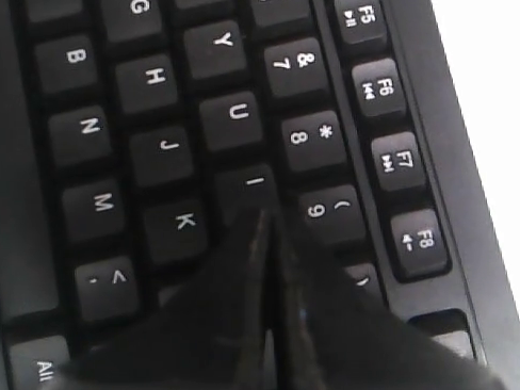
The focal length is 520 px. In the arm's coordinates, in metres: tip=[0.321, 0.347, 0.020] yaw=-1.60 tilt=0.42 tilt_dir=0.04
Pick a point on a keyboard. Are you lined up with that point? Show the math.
Keyboard: at (176, 59)
Where the gripper would land: (271, 263)
Offset right in the picture ~ -0.026 m
Offset up in the picture ~ 0.052 m
Picture right, in the arm's axes = (cos(yaw), sin(yaw)) = (cos(-1.60), sin(-1.60)) = (-0.029, -1.000)
Picture up, in the arm's axes = (-sin(yaw), cos(yaw)) = (1.000, -0.029)
Move = offset right * picture right + offset up * picture up = -0.026 * (-0.029, -1.000) + 0.052 * (1.000, -0.029) = (0.053, 0.024) m
Goal = tip + move = (0.321, 0.347) + (0.053, 0.024) = (0.374, 0.371) m
Length of the move = sqrt(0.053**2 + 0.024**2) = 0.058 m
Lined up (within 0.02 m)? 0.058 >= 0.02, so no
